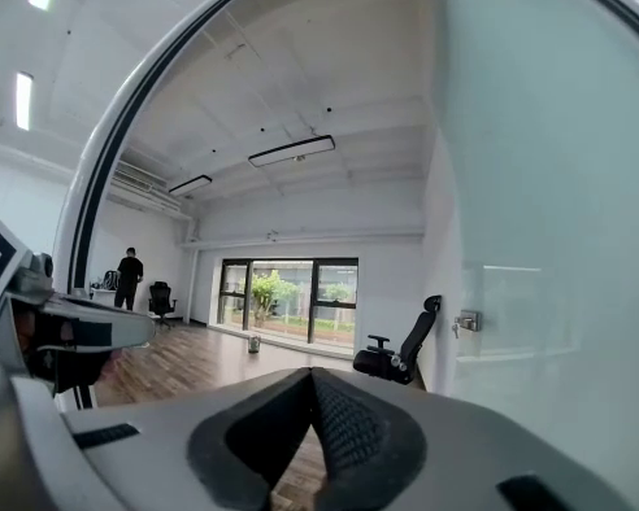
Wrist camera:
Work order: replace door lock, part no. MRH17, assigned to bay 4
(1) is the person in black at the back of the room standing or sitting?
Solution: The person is standing.
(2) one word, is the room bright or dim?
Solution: Bright
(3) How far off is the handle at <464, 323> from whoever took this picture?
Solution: 0.68 m from the camera.
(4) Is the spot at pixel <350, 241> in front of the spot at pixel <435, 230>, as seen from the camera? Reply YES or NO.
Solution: NO
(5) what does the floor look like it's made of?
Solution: Wood or wood-look planks
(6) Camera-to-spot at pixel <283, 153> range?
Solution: Looks like 2.50 m.
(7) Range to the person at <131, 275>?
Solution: I'd estimate 3.12 m.
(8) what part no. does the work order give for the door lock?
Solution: The part number is MRH17.
